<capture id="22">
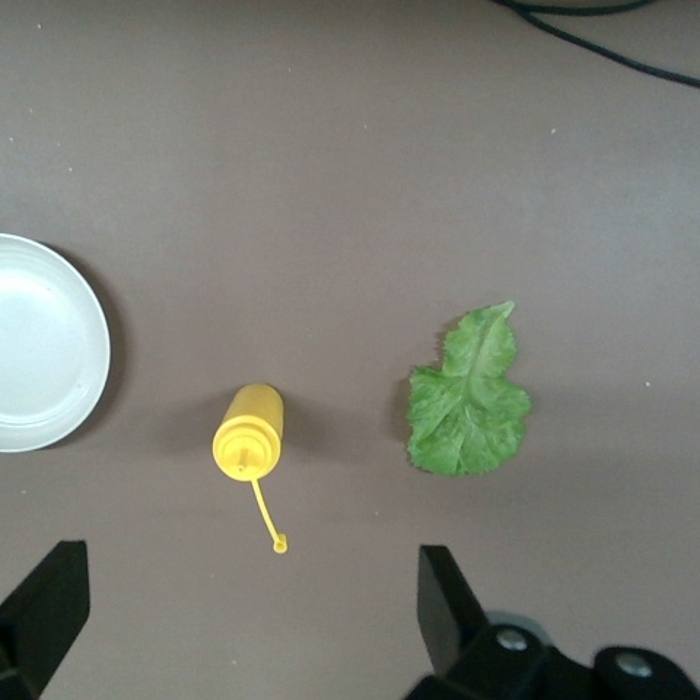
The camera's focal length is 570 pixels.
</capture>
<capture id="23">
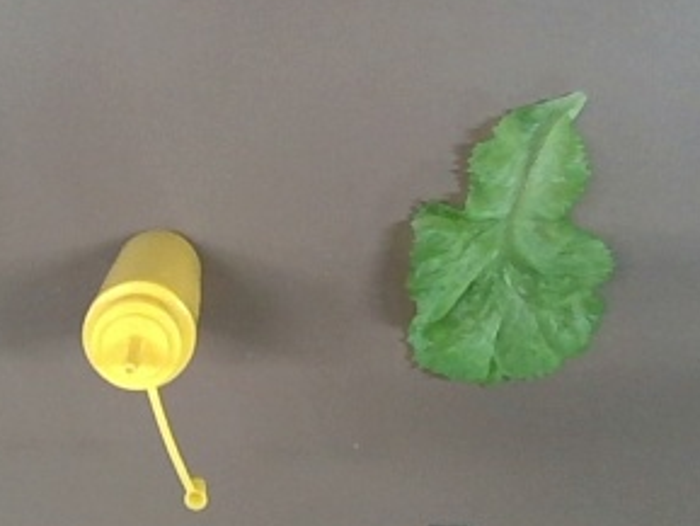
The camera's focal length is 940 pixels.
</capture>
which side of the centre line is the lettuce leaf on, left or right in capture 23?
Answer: right
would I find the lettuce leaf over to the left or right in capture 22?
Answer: right
